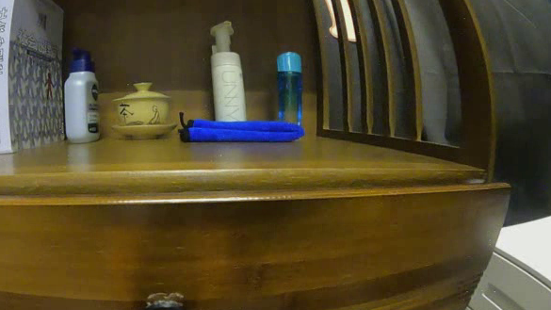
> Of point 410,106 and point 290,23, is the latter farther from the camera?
Yes
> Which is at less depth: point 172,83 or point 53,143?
Point 53,143
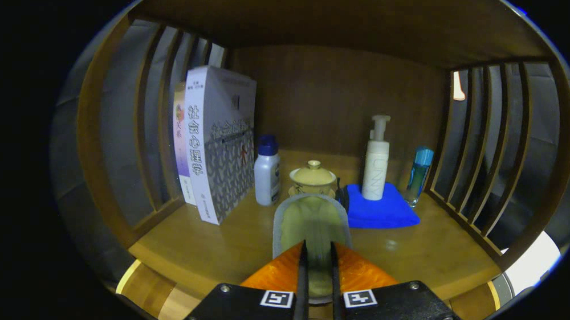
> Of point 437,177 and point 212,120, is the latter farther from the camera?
No
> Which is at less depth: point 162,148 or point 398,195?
Point 162,148
